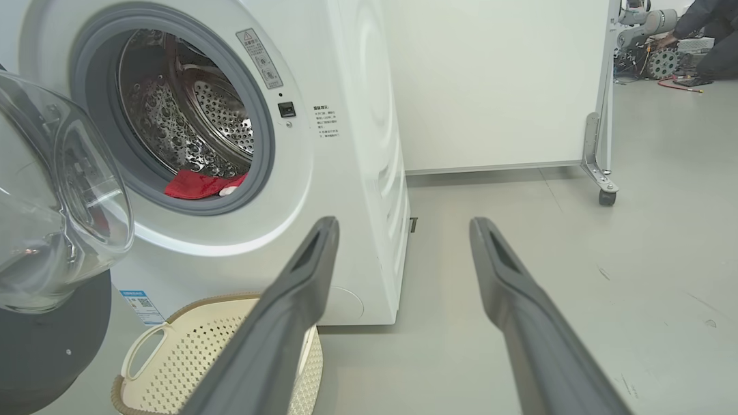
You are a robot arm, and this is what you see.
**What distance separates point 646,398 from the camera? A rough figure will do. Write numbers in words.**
twenty inches

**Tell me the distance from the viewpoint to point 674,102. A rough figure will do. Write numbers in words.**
sixty-five inches

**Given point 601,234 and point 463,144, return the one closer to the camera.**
point 601,234

